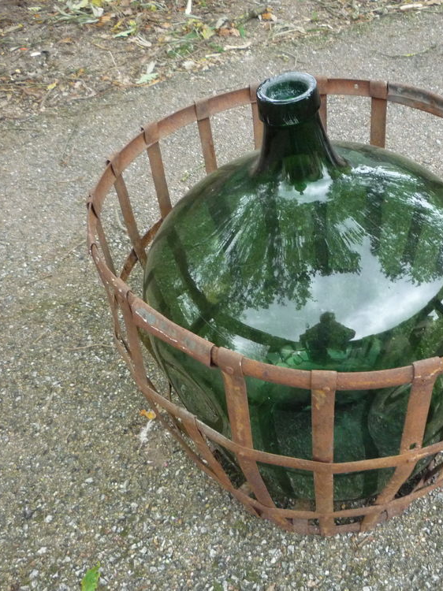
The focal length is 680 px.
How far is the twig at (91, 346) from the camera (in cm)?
129.7
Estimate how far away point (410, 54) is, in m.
2.174
